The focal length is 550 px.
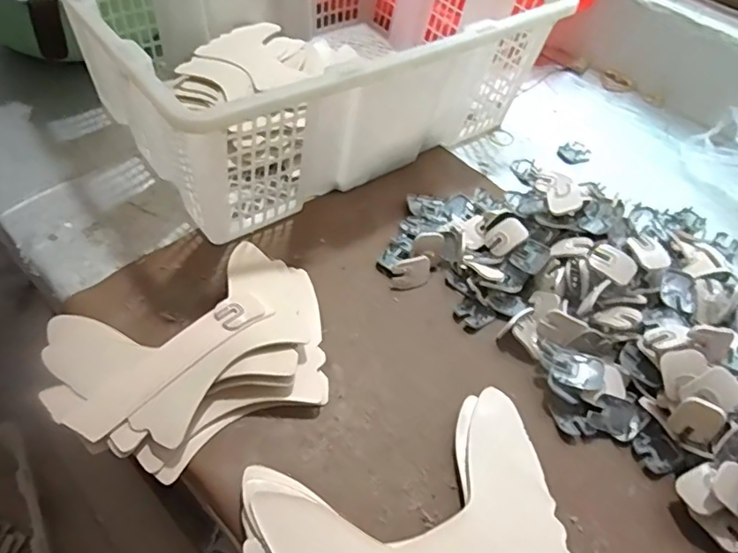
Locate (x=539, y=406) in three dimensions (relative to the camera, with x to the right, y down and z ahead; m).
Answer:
(0.144, 0.111, 0.478)

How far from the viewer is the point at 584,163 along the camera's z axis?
709 mm

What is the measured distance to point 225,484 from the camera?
401mm

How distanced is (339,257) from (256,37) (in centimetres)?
33.8

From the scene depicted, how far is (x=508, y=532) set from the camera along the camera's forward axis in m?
0.39

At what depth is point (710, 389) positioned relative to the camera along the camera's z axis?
433 millimetres

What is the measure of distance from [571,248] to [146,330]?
15.53 inches

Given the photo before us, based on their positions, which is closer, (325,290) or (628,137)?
(325,290)

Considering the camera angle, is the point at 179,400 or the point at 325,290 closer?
the point at 179,400

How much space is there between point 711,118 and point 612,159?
0.20 metres

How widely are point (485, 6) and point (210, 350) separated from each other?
0.55m

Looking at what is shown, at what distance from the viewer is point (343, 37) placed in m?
0.84

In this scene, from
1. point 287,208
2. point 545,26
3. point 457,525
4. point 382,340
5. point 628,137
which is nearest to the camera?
point 457,525

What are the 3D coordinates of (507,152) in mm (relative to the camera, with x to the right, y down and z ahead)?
(171, -156, 709)

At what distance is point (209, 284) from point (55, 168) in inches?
9.33

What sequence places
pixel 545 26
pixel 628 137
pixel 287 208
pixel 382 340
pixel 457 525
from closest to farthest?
pixel 457 525, pixel 382 340, pixel 287 208, pixel 545 26, pixel 628 137

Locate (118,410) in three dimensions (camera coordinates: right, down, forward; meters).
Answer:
(-0.192, 0.103, 0.403)

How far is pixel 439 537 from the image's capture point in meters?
0.38

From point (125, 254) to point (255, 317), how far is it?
0.16 meters

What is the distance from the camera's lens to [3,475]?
91.9cm

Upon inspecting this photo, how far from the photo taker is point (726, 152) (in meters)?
0.72

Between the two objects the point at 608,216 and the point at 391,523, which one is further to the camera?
the point at 608,216

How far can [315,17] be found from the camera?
31.71 inches
